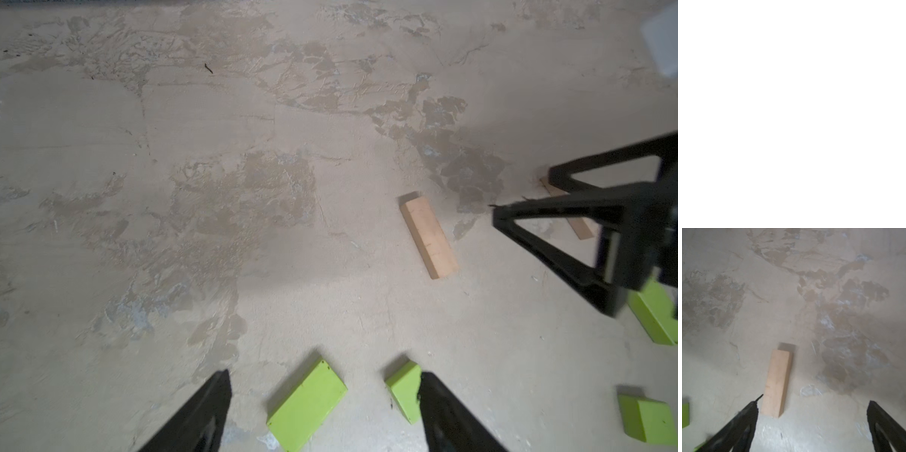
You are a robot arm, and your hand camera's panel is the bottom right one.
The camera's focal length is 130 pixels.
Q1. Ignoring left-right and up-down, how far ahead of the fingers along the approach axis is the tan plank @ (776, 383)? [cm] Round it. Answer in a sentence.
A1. The approach depth from the fingertips to the tan plank @ (776, 383) is about 6 centimeters.

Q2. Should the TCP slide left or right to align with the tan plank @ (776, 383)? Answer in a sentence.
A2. In the photo, the tan plank @ (776, 383) is found to the left of the gripper.

